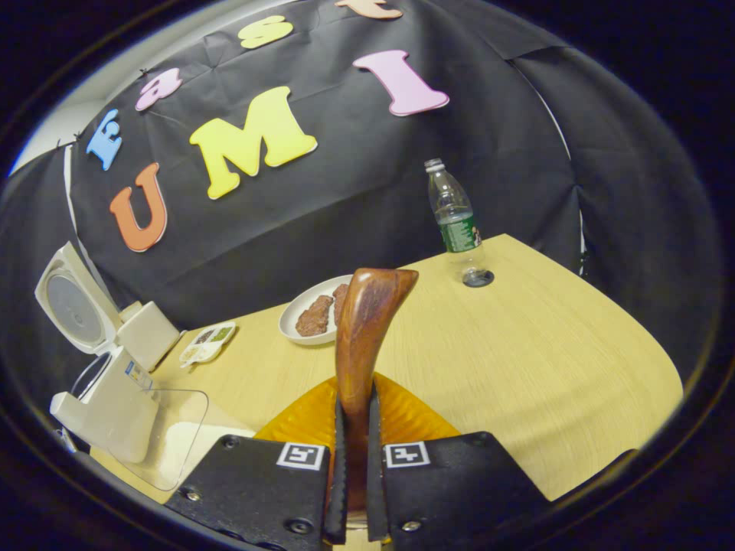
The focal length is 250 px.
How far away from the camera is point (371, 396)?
0.11 m

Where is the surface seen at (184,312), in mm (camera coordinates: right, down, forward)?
(-645, 147, 689)

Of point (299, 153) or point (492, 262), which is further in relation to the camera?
point (299, 153)

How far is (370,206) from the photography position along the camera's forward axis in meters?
0.59

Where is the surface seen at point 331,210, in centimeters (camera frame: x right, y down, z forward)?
(-8.9, -18.6, 59.4)

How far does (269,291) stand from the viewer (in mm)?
682

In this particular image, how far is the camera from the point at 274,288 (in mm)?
680

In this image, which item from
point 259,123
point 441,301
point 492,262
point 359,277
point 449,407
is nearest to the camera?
point 359,277

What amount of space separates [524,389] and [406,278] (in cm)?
20.0

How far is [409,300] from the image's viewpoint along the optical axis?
1.356 ft

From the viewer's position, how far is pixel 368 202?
588 millimetres

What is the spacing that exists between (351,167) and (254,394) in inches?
22.78

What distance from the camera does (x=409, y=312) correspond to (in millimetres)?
381

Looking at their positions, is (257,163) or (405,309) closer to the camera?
(405,309)

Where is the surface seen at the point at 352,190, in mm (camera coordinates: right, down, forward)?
(-35, -237, 576)

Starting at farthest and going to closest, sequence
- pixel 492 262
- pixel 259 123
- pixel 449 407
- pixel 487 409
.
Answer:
pixel 259 123 → pixel 492 262 → pixel 449 407 → pixel 487 409

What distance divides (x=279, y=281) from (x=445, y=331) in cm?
51.1

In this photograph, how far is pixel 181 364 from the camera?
44.8 centimetres

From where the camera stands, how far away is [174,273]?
0.64m

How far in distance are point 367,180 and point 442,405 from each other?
1.808 ft

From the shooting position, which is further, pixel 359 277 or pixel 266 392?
pixel 266 392

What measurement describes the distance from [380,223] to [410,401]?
552 mm

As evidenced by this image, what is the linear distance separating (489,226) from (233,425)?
753mm
